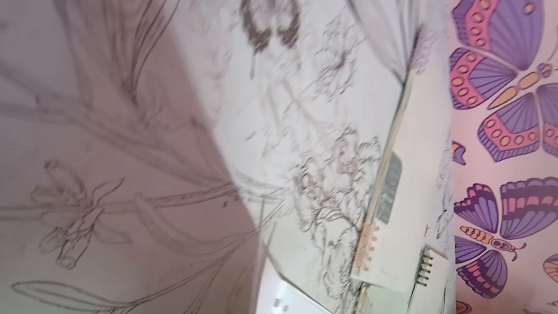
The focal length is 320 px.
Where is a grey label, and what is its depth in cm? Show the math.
Position in the image: (391, 183)
Endpoints: (381, 221), (397, 156)
Span in pixels = √((397 - 381)² + (221 - 156)²) = 67 px
True span ≈ 6.7 cm
Distance from the camera = focal length × true span / span in pixels = 320 × 6.7 / 67 = 32.0 cm
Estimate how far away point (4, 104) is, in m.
0.102
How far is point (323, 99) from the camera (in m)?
0.235
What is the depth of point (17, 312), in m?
0.116
